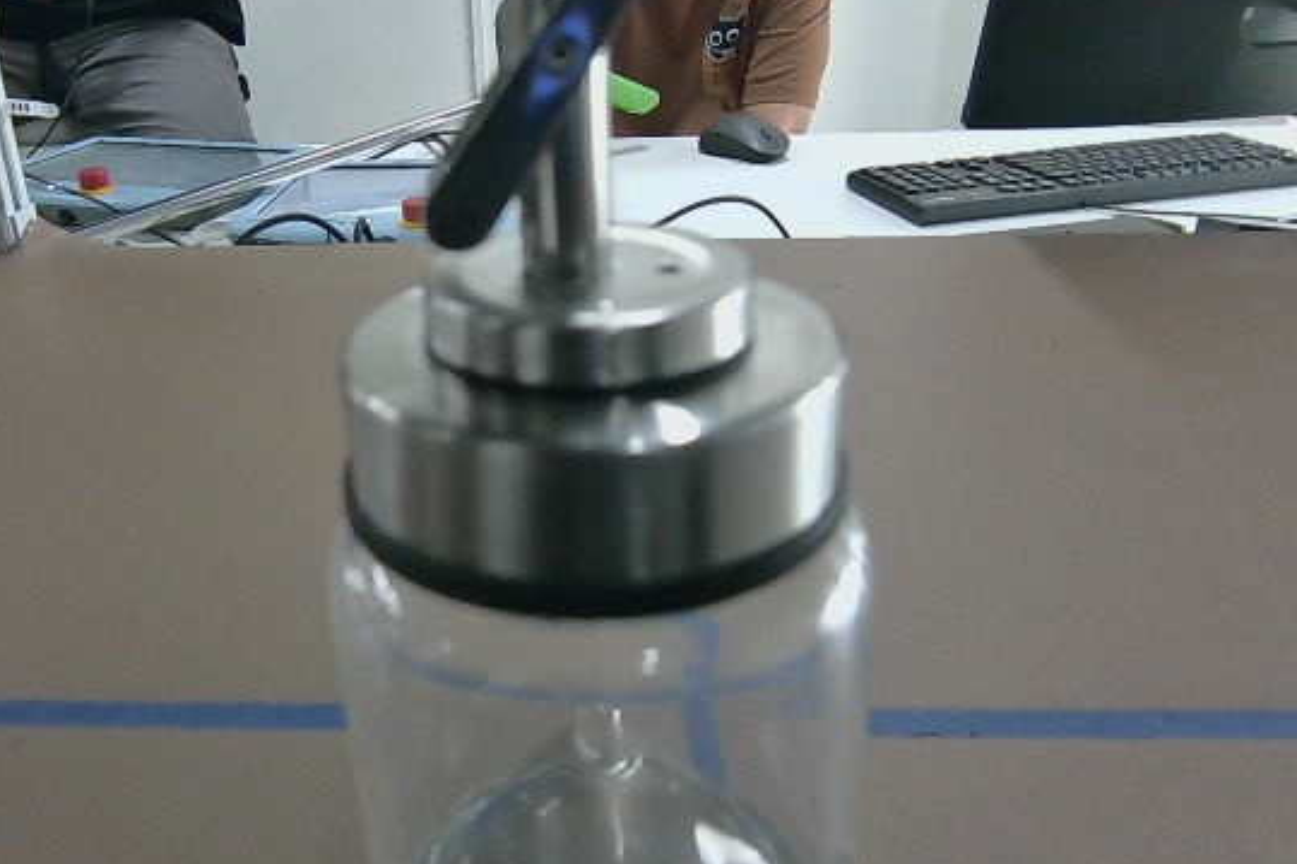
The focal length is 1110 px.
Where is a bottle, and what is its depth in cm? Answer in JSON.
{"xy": [600, 583], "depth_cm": 10.7}
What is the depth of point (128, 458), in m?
0.43
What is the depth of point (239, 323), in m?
0.56
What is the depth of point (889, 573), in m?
0.35
